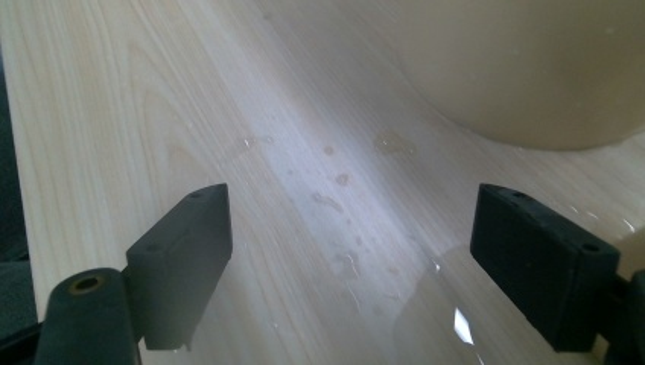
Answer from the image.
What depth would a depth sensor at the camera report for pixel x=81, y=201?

14.7 centimetres

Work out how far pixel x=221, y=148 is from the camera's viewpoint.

15.6 centimetres

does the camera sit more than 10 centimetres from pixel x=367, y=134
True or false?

True

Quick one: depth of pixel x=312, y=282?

12.7 centimetres

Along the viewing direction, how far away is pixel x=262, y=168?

15.0 centimetres

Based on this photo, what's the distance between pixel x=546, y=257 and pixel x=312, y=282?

8.0 centimetres

